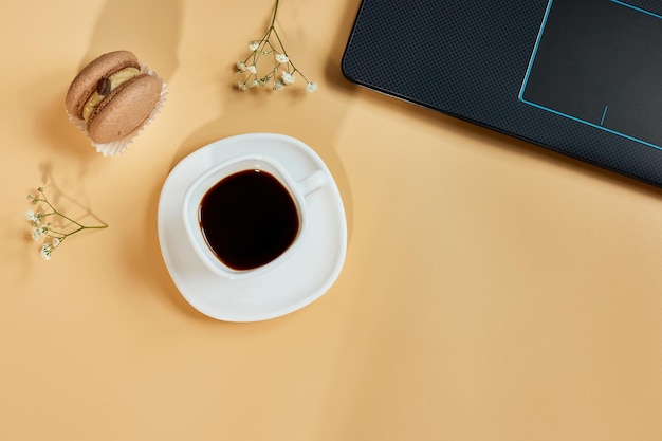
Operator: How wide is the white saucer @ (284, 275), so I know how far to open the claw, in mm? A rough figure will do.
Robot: around 123 mm
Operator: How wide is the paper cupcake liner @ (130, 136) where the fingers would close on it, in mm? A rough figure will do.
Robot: around 61 mm
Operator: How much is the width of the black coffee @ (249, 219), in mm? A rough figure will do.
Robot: around 61 mm
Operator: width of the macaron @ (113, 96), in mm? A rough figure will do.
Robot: around 50 mm
